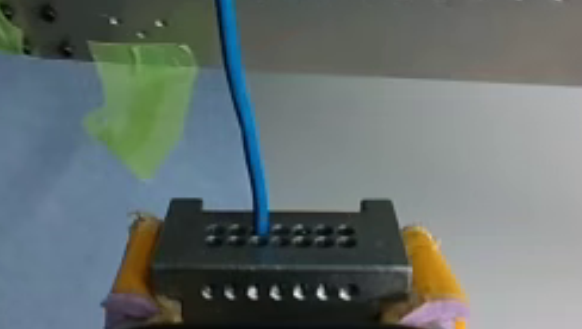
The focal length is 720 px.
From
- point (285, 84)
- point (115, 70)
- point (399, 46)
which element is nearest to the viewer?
point (399, 46)

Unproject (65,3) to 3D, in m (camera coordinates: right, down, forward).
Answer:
(-0.140, -0.100, 0.440)

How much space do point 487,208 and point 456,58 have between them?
0.421m

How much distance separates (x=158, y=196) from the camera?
2.195 ft

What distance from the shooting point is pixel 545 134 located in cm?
80.5

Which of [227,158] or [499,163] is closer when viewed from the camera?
[227,158]

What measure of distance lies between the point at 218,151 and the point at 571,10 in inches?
13.90

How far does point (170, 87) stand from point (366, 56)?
13.4 cm

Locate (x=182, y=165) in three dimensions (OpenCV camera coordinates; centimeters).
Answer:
(-10.0, 0.1, 65.8)

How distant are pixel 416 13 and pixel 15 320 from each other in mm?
536

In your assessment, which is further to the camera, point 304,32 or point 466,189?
point 466,189

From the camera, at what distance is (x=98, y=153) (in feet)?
2.134

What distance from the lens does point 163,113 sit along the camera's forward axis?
47.3cm

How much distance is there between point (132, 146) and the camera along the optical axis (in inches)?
18.23

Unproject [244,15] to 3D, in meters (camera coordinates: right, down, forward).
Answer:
(-0.028, -0.089, 0.424)

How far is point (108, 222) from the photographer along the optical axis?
68.3cm

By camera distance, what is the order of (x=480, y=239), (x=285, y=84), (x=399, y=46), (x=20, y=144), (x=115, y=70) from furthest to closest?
1. (x=480, y=239)
2. (x=285, y=84)
3. (x=20, y=144)
4. (x=115, y=70)
5. (x=399, y=46)

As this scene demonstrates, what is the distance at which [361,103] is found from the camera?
76.7 cm

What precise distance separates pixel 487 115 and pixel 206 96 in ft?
1.075

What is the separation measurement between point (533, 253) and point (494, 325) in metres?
0.096

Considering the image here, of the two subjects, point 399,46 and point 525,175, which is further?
point 525,175

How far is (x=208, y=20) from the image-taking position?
1.414 feet

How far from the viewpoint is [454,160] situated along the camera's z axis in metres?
0.791
